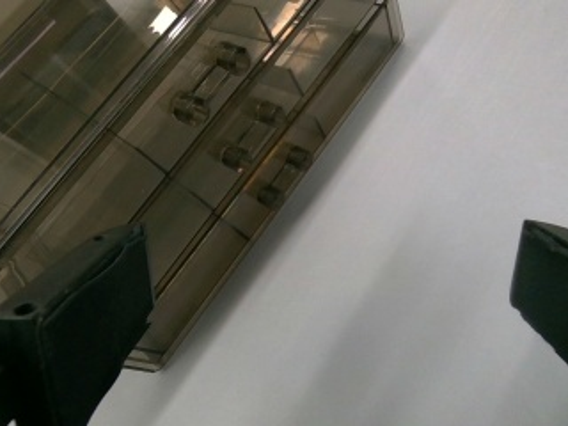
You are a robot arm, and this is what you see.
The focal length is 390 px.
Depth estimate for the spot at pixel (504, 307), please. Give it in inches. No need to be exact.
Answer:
6 inches
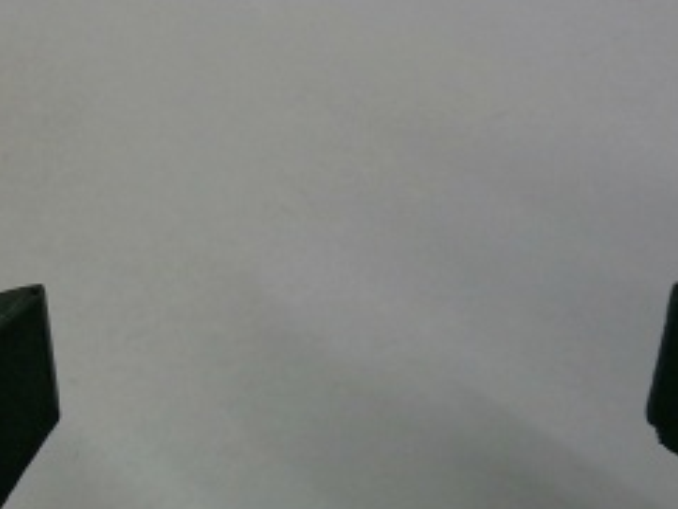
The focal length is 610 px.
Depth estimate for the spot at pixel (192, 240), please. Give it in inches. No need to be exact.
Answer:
7 inches
